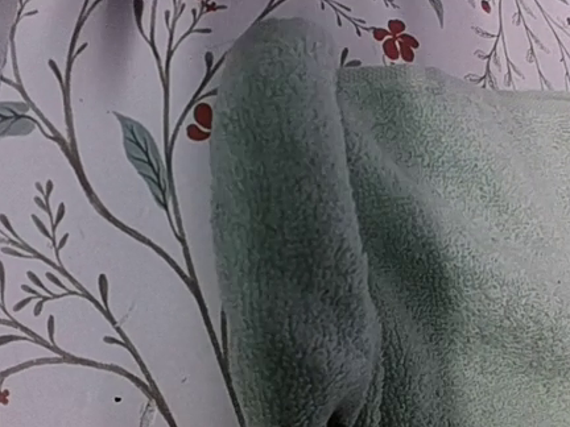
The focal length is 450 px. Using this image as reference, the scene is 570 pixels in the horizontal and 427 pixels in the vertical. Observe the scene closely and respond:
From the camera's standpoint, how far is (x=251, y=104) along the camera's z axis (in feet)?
0.32

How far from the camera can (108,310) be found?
10.3cm

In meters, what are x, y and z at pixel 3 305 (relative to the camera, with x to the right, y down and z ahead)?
(-0.070, 0.023, 0.096)

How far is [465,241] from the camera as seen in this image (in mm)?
126

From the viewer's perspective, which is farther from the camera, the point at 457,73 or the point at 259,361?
the point at 457,73

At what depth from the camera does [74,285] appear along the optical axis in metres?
0.10

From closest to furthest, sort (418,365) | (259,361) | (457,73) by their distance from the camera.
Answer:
(259,361)
(418,365)
(457,73)

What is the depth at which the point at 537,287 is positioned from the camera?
0.13 meters

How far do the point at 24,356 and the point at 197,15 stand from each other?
0.367 ft

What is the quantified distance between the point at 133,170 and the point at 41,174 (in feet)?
0.08

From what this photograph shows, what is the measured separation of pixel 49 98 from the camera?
0.11 metres

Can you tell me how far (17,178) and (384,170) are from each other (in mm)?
102

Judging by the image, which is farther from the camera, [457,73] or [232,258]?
[457,73]

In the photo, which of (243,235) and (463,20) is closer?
(243,235)

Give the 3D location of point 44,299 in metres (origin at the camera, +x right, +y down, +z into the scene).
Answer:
(-0.060, 0.021, 0.099)

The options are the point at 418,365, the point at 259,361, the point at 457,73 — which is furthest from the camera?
the point at 457,73

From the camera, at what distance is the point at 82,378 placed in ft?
0.32

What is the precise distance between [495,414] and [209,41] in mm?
141

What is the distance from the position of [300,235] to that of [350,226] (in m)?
0.01

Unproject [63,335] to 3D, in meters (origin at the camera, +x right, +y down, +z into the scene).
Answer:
(-0.054, 0.030, 0.098)

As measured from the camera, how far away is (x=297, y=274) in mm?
91

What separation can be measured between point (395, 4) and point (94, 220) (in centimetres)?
13.3

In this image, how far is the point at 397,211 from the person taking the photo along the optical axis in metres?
0.12
